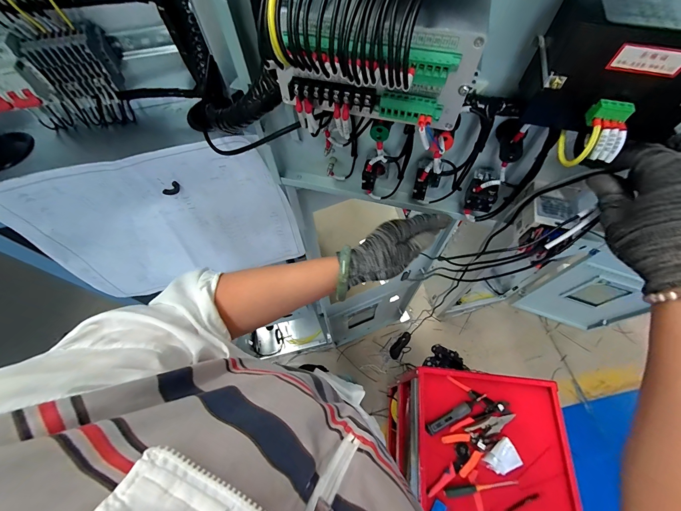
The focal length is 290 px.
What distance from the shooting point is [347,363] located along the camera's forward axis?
176.6 cm

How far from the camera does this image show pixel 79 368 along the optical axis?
18.5 centimetres

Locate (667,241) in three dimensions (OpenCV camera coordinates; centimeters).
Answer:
(23.7, -1.0, 20.8)

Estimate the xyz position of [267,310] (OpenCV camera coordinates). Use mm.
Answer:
(-87, 66, 343)

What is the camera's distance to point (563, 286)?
1.508 meters

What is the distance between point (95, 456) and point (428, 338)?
73.38 inches

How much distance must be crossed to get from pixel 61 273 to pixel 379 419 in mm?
1561

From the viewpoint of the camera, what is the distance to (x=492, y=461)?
80.0cm

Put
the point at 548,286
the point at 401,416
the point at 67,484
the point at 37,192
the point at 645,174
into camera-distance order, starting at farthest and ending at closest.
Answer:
the point at 548,286, the point at 401,416, the point at 37,192, the point at 645,174, the point at 67,484

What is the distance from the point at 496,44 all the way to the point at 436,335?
181.2 centimetres

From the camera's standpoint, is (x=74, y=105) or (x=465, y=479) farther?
(x=465, y=479)

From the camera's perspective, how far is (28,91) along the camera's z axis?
14.28 inches

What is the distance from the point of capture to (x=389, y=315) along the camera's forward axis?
1.846 metres

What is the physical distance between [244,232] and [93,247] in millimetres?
263

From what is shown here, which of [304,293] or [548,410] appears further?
[548,410]

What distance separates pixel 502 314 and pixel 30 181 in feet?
6.694

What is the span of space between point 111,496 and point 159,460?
2.2 centimetres

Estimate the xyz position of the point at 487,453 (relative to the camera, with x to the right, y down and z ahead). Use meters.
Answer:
(0.416, 0.560, 0.815)

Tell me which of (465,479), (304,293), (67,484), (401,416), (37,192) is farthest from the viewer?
(401,416)

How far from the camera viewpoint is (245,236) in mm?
584

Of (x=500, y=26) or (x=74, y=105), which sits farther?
(x=74, y=105)

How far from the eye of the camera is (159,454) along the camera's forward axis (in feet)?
0.522

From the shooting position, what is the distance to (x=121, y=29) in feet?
1.288
